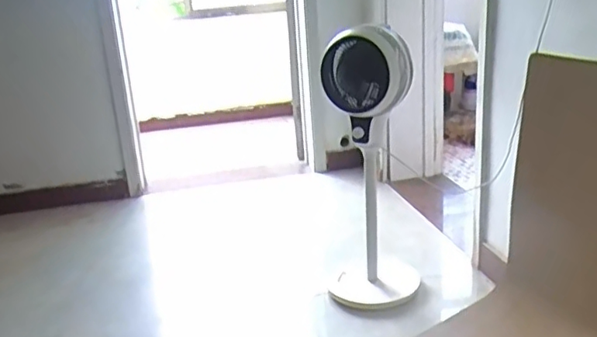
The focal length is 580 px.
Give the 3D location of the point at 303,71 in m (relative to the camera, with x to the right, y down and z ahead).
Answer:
(0.017, -0.325, 1.963)

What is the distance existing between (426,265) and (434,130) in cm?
59.9

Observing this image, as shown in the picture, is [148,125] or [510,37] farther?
[148,125]

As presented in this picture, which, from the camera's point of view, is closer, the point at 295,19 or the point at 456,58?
the point at 295,19

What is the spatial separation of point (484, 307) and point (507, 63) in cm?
70.2

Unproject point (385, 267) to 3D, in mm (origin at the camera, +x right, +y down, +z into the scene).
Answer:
(249, 282, 1663)

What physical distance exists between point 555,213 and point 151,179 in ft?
4.78

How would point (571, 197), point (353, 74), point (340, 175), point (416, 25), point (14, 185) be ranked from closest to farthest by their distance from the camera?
point (571, 197), point (353, 74), point (14, 185), point (416, 25), point (340, 175)

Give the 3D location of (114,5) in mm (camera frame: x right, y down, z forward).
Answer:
(-436, -387, 1381)

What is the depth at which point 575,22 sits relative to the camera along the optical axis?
3.721ft

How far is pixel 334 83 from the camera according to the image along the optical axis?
1339 mm

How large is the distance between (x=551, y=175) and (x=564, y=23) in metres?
0.38

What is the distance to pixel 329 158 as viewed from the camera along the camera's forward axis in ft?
7.06

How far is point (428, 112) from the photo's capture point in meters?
2.07

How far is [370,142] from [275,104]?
1.07 m

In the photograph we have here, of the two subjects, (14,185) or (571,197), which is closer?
(571,197)

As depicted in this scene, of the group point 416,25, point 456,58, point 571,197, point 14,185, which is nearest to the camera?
point 571,197

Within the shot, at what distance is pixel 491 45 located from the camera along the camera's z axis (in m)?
1.42

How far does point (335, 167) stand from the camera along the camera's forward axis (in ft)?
7.16

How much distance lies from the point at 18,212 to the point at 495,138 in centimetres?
138.7

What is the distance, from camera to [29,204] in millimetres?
1726

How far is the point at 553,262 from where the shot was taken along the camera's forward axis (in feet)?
3.07

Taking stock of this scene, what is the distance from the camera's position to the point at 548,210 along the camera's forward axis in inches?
37.13
